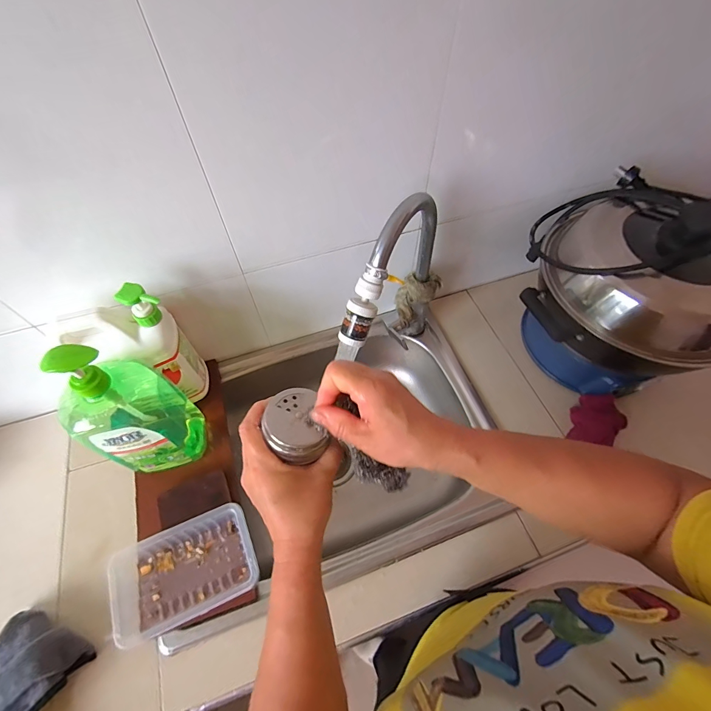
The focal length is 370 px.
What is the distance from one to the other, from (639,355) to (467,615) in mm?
404

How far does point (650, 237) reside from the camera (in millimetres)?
561

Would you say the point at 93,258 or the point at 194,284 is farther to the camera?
the point at 194,284

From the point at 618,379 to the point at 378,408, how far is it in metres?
0.544

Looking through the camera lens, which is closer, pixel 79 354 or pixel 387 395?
pixel 387 395

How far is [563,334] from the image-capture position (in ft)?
1.754

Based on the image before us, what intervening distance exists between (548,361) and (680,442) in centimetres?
66.1

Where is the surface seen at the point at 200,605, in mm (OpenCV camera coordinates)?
(-215, 347, 507)

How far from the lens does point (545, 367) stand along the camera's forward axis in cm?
70.8

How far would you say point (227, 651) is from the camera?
509 millimetres

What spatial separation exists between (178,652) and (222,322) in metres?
0.492

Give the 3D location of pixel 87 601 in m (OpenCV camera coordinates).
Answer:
(-0.391, 0.359, 0.533)

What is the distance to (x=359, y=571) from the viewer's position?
1.809 feet

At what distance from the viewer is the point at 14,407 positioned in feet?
2.119

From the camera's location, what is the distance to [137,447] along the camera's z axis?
503 millimetres

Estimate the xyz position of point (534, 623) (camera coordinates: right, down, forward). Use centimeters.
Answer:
(12.3, 18.4, 25.1)

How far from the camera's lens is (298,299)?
2.207 feet

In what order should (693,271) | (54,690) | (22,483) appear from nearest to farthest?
1. (54,690)
2. (693,271)
3. (22,483)

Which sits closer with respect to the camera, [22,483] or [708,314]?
[708,314]

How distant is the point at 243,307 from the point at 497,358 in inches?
19.57

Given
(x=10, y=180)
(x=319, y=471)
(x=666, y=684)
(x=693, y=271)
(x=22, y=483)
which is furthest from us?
(x=22, y=483)

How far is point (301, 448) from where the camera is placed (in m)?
0.289

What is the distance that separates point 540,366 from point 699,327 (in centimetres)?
24.4
